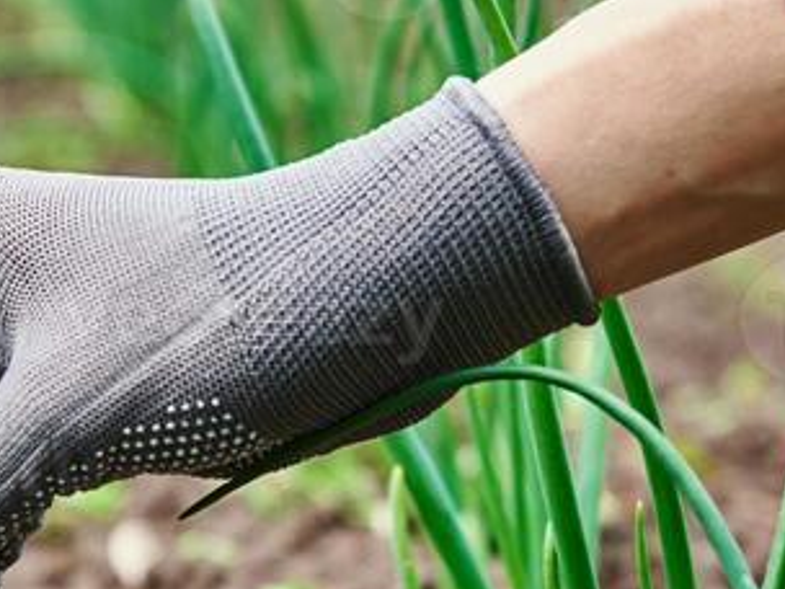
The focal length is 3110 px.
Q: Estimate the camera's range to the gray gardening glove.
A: 66.0 centimeters
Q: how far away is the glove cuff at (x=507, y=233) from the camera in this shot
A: 64.5 centimeters
